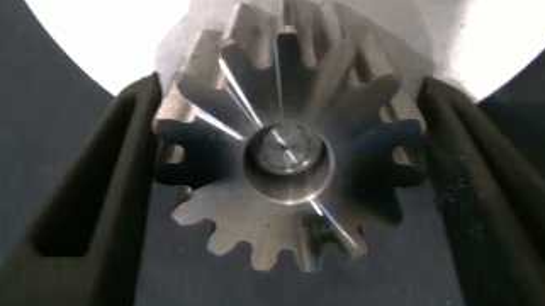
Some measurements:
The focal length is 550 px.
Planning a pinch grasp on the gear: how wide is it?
around 0.049 m
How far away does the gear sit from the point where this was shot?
around 0.101 m
